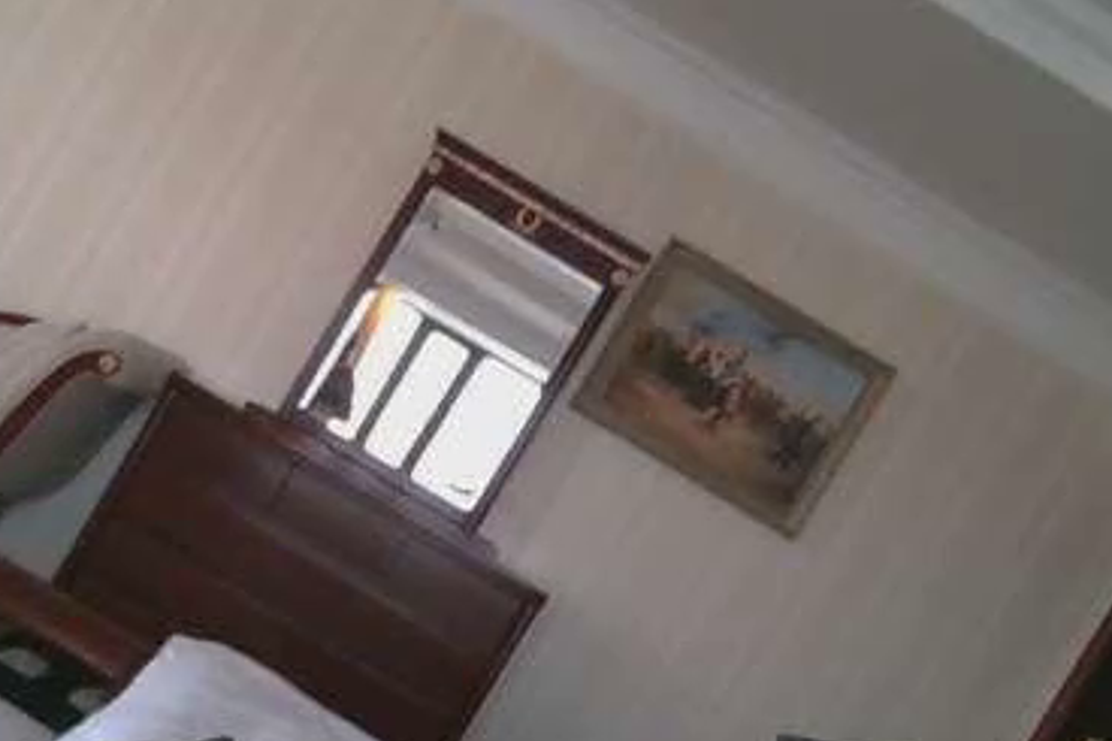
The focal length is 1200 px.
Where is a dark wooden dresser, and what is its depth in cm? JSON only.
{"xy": [294, 597], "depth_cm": 319.3}
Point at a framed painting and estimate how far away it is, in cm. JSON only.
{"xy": [732, 379], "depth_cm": 365.2}
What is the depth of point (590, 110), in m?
3.65
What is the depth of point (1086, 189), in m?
3.06
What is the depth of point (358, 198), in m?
3.64
